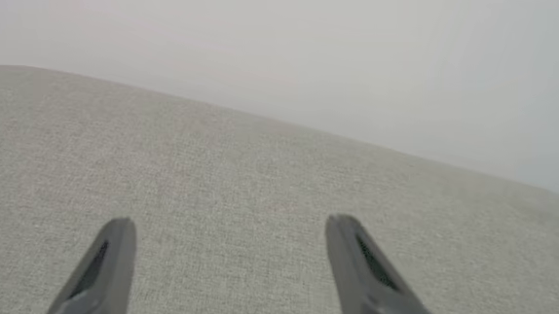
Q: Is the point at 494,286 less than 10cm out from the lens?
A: No
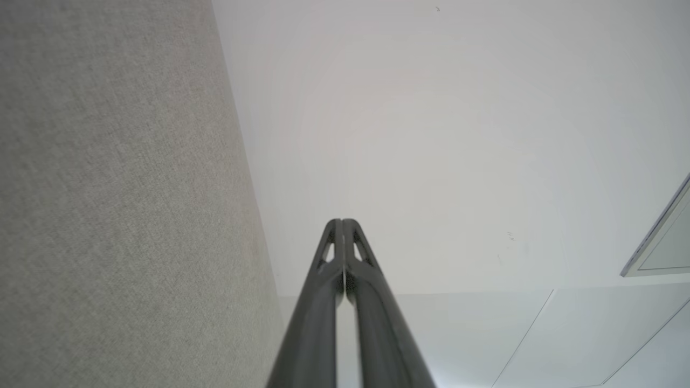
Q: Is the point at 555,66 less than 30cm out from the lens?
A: No
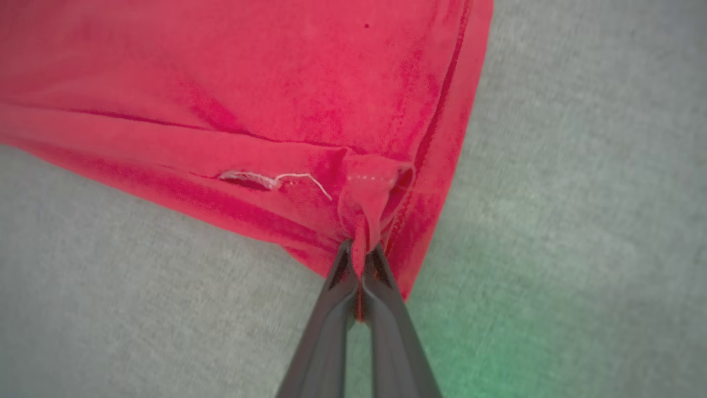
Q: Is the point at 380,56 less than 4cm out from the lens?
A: No
